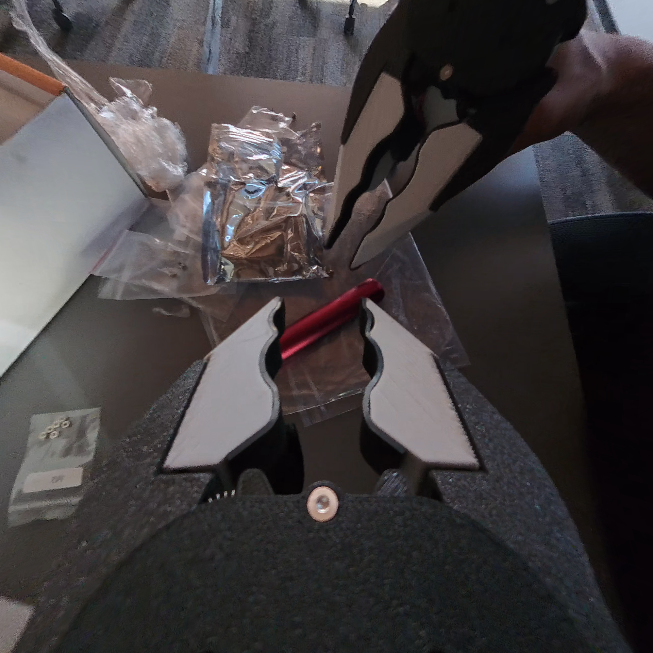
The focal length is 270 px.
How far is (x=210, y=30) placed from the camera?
1.344 m

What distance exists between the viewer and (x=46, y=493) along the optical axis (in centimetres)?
16.2

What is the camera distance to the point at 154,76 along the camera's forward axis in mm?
269

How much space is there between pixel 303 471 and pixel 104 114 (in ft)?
0.857

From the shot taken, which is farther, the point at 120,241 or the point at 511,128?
the point at 120,241

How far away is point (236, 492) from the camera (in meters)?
0.062

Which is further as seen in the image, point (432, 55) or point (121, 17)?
point (121, 17)

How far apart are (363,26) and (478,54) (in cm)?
191.3

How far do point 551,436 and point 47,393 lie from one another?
343 millimetres

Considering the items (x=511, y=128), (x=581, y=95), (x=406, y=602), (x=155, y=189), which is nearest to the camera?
(x=406, y=602)

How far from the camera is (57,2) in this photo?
124.6 cm

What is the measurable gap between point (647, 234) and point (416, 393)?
380mm

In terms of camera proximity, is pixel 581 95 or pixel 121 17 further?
pixel 121 17

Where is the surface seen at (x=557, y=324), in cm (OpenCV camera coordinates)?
(18.2, -0.2, 21.5)

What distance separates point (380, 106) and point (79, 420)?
0.876ft

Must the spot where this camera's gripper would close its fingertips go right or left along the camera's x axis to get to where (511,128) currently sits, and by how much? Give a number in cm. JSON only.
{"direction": "right", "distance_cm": 9.1}

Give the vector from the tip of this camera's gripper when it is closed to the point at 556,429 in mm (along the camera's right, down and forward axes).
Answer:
(161, 86, 40)

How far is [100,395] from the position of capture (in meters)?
0.182

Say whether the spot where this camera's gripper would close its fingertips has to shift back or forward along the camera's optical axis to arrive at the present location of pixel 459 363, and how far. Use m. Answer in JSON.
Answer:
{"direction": "forward", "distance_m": 0.048}

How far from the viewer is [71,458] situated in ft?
0.556

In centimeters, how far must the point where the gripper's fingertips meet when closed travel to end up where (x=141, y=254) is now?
14.7

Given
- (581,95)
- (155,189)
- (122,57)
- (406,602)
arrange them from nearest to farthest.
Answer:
1. (406,602)
2. (581,95)
3. (155,189)
4. (122,57)

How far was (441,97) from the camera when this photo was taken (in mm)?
155

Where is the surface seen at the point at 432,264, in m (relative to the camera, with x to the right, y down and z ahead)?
(0.087, -0.052, 0.226)

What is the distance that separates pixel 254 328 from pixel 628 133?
28.0 cm

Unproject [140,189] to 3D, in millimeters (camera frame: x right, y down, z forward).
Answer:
(-145, -107, 214)

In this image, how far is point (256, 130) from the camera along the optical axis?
0.811 feet
